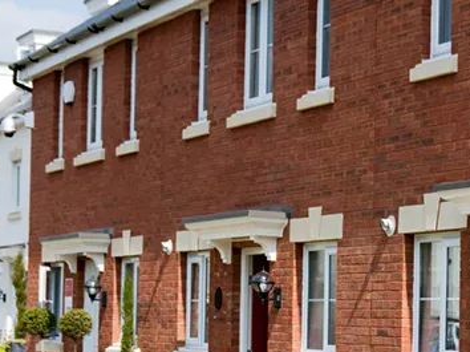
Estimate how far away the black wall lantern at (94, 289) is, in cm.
2075.0
